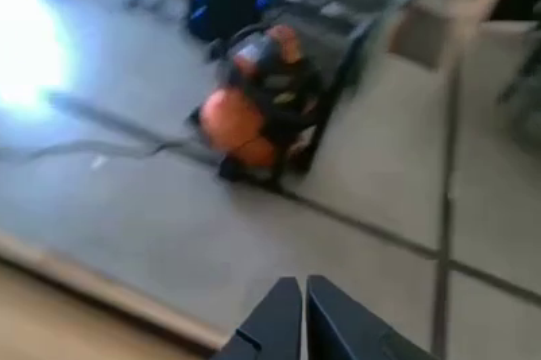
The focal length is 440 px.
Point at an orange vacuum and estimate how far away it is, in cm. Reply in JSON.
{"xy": [257, 113], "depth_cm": 182.1}
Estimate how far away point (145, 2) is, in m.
3.089
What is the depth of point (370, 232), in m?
2.062
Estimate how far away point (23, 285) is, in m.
0.556
